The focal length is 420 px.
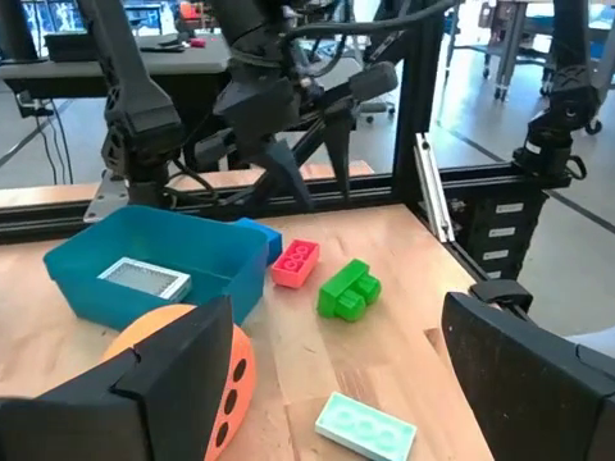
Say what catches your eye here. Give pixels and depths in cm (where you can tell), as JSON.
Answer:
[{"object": "orange die", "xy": [233, 384]}, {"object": "card", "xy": [144, 275], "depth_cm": 40.8}, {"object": "pale teal block", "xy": [364, 425], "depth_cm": 29.0}]

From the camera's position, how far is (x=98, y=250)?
0.436 meters

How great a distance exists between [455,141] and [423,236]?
289.5 cm

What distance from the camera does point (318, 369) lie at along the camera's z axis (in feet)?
1.146

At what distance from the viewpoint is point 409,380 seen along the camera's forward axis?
339 mm

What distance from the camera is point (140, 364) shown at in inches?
2.64

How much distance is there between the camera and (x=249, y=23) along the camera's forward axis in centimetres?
31.1

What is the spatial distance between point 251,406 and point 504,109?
13.939ft

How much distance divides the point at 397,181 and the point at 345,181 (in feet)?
0.834

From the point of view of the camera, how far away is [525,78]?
483.4 centimetres

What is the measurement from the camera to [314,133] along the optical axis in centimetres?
53.4

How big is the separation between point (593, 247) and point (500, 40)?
3239 mm

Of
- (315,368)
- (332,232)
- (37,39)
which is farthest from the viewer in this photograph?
(37,39)

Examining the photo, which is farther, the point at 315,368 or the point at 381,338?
the point at 381,338

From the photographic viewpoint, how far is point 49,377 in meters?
0.338

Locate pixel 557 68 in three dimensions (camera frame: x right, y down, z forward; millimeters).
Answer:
(353, -228, 591)

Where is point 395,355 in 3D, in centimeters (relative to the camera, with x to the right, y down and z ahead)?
(7.6, 10.9, 36.3)

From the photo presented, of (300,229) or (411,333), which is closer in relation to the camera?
(411,333)
